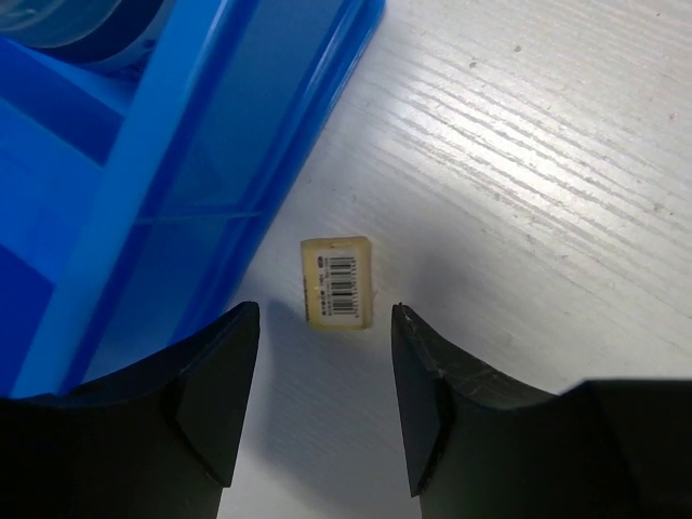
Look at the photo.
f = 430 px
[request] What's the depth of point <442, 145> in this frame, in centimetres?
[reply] about 14.5 centimetres
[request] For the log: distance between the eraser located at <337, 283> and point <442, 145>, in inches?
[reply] about 2.3 inches
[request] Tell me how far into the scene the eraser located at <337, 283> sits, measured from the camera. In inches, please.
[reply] about 5.8 inches
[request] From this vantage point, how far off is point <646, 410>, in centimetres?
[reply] about 3.2 centimetres
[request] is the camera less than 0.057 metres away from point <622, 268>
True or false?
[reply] false
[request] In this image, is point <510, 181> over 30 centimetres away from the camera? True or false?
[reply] false
